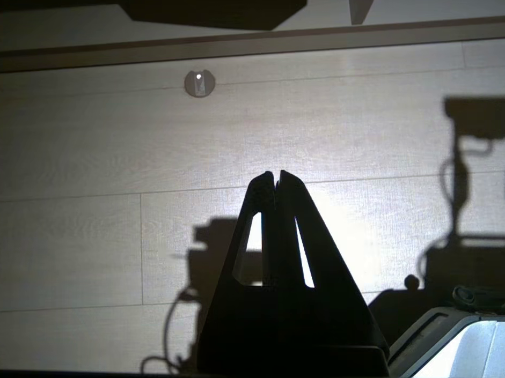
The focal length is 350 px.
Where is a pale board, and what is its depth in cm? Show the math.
Location: (32, 255)
Edges: (23, 202), (28, 309)
Apparent span = √((28 - 23)² + (309 - 202)²) = 107 px
Actual span ≈ 19.4 cm
Depth = focal length × actual span / apparent span = 350 × 19.4 / 107 = 63.5 cm
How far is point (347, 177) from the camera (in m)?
0.630
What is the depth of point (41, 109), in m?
0.651
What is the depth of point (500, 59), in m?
0.643
